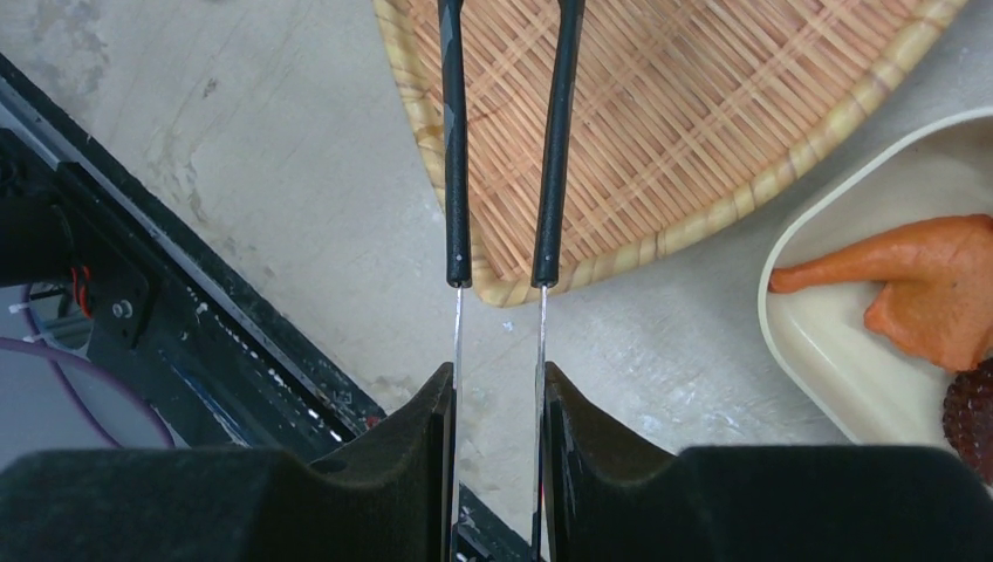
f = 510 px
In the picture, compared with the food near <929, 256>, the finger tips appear lower.
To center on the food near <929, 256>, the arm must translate right.
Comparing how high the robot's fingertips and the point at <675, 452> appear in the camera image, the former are higher.
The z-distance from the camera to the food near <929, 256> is 6.3 inches.
